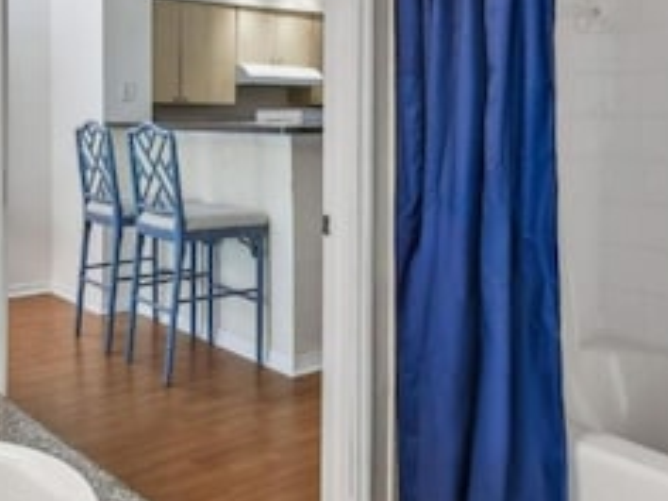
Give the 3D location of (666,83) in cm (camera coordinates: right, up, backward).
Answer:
(103, 53, -248)

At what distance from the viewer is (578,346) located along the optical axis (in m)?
2.56

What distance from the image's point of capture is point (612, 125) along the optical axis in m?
2.63

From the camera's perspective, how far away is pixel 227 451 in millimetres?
2926

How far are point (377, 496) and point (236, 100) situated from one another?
380cm

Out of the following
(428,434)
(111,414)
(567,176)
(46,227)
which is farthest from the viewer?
(46,227)

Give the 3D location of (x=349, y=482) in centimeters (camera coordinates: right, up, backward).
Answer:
(3, -57, -217)

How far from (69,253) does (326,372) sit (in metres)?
3.19

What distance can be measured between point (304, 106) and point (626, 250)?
3.87 meters

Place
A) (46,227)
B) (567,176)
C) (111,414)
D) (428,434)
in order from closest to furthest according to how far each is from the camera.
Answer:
(428,434) → (567,176) → (111,414) → (46,227)

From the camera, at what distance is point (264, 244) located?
3797mm

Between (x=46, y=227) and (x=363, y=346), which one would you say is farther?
(x=46, y=227)

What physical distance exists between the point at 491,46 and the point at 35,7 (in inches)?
156

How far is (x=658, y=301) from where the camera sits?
2592mm

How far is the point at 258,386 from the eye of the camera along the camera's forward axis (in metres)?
3.58

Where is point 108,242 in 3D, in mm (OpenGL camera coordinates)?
(-1277, 71, -4539)

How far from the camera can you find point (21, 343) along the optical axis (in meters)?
4.01

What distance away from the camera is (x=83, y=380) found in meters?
3.56

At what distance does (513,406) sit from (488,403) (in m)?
0.06

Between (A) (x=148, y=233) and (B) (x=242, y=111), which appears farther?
(B) (x=242, y=111)

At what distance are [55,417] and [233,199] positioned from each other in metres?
1.35

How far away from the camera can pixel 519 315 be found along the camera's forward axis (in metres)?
1.88

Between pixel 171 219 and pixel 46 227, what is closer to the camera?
pixel 171 219
